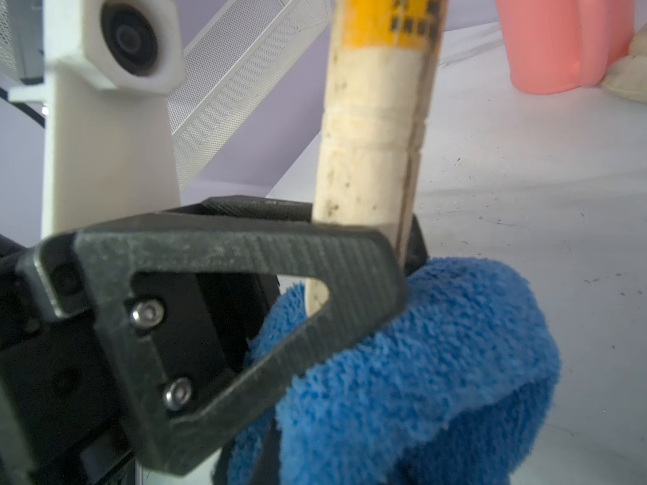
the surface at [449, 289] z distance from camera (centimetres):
6.7
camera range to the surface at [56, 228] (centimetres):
8.6
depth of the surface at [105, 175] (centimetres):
9.5
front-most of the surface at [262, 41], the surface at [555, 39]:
surface at [555, 39]
